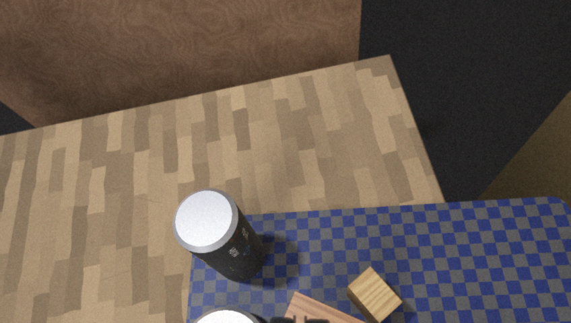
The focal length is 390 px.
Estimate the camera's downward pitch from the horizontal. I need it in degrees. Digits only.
62
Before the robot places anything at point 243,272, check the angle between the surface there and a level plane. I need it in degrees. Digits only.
90
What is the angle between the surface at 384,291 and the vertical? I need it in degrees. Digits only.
90
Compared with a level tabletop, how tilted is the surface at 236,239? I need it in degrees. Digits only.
90
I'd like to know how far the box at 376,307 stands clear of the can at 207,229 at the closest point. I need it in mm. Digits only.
90
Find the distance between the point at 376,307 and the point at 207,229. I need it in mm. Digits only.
156
